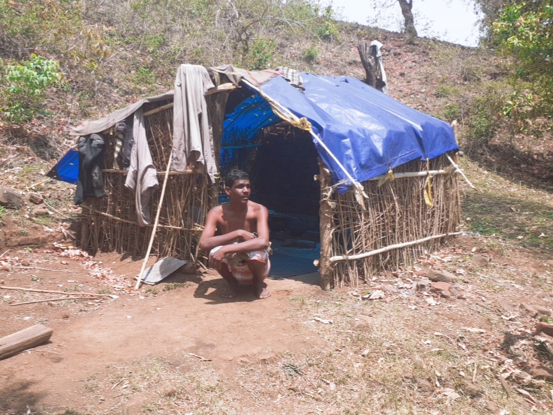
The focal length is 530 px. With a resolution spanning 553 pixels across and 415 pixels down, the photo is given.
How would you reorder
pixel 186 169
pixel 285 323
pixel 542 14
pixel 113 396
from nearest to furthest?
pixel 113 396
pixel 285 323
pixel 186 169
pixel 542 14

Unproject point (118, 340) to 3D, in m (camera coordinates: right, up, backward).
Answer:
(-1.25, -1.05, -4.14)

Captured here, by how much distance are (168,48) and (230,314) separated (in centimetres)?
1051

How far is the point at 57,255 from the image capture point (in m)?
6.83

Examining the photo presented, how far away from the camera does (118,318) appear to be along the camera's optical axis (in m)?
4.71

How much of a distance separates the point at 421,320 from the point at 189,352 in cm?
206

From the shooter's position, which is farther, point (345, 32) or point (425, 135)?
point (345, 32)

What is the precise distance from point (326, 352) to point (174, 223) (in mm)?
2804

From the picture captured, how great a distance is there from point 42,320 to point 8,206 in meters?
3.31

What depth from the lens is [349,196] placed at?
17.7ft

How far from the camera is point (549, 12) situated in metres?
9.98

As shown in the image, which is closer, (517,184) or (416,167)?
(416,167)

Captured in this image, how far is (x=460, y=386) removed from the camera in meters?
3.75

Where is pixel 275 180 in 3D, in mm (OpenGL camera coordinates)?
(-21, 496, -9823)

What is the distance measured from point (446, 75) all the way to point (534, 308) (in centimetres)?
1264

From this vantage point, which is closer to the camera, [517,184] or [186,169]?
[186,169]

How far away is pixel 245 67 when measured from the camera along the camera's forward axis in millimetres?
13204

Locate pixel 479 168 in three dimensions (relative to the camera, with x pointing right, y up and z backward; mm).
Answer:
(4715, 919, -12599)

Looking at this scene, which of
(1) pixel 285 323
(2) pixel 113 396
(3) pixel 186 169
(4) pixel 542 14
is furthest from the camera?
(4) pixel 542 14

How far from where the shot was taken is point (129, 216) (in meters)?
6.60

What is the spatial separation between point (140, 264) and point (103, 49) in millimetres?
7683

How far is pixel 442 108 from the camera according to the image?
1446 centimetres

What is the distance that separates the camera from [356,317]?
4681 millimetres
